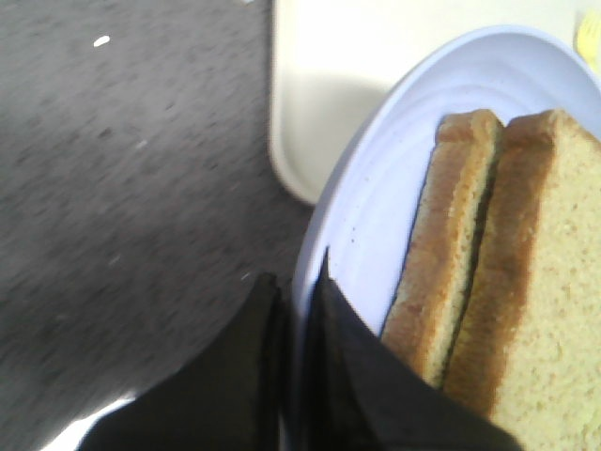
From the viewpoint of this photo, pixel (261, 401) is 6.7 centimeters away.
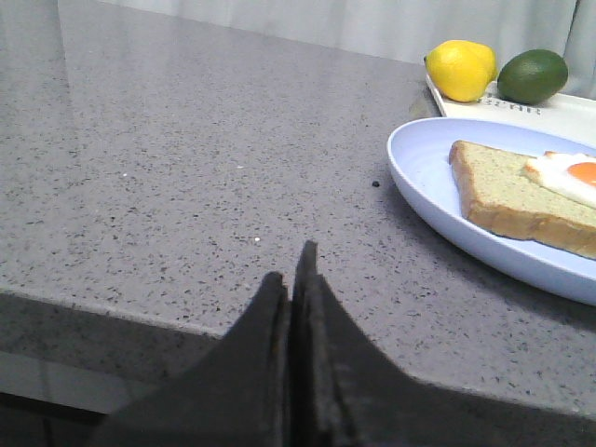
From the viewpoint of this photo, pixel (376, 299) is 21.8 centimeters away.
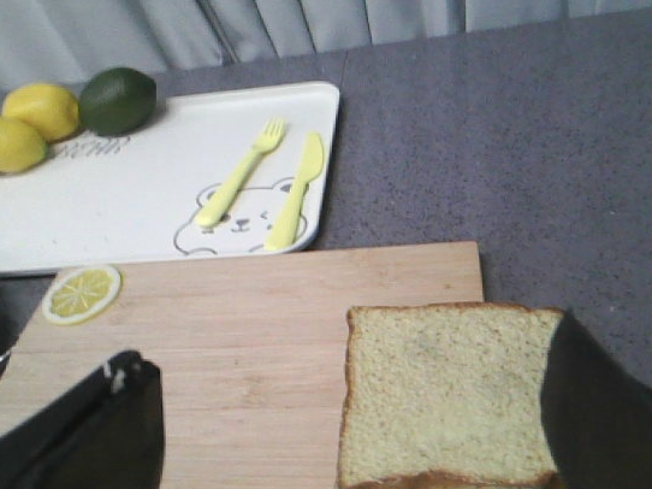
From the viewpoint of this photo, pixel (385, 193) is 49.8 centimeters away.
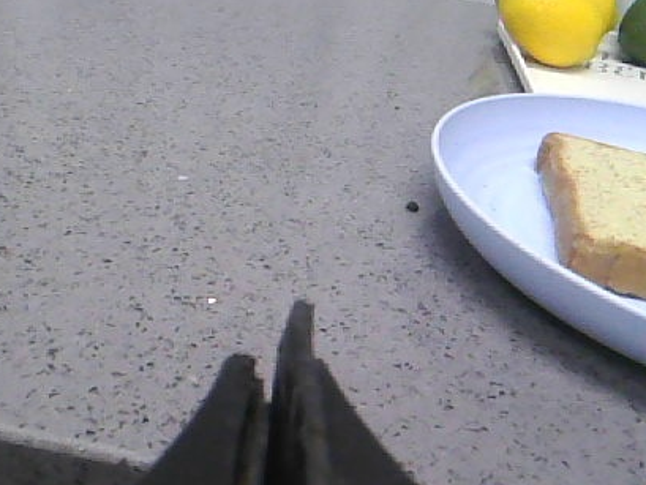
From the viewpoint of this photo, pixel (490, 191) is 34.3 centimeters away.
